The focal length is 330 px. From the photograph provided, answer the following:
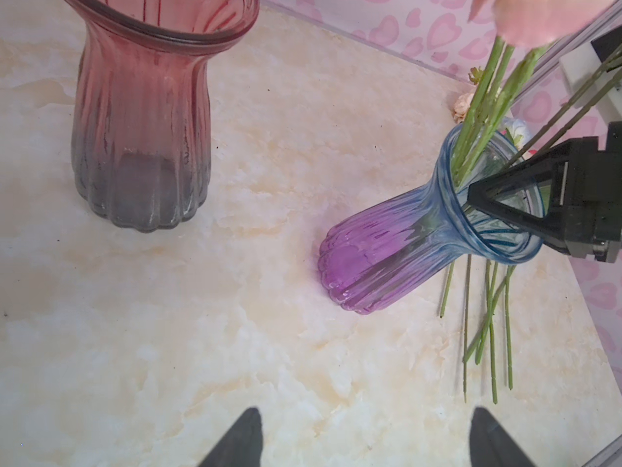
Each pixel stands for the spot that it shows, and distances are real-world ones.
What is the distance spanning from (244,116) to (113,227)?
190 mm

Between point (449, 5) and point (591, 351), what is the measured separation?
663mm

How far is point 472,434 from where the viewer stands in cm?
8.5

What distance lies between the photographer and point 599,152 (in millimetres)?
170

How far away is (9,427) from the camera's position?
25.9 cm

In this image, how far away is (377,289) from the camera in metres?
0.323

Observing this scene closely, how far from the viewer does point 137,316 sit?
0.310 meters

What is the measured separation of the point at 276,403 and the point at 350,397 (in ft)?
0.262

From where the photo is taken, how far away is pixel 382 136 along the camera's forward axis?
0.525 m

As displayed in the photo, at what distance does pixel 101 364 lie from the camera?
11.38 inches

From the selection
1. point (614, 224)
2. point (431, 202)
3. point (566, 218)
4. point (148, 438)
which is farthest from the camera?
point (148, 438)

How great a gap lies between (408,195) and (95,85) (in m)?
0.224

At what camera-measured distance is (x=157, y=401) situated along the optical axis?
0.292m

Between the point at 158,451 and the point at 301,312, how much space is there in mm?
158

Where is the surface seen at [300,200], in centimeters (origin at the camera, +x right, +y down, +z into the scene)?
(-1.0, -3.8, 41.8)

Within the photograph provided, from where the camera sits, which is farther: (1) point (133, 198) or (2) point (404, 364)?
(2) point (404, 364)

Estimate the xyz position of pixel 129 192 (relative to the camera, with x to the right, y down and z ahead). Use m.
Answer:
(-0.137, -0.029, 0.284)

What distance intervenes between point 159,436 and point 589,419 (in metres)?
0.627

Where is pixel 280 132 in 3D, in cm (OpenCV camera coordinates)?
(-3.6, -12.3, 44.5)

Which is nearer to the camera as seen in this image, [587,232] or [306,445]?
[587,232]

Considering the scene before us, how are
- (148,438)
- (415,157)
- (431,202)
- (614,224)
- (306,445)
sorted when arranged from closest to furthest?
(614,224) < (431,202) < (148,438) < (306,445) < (415,157)

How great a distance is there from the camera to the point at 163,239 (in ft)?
1.120

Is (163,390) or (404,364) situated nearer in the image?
(163,390)
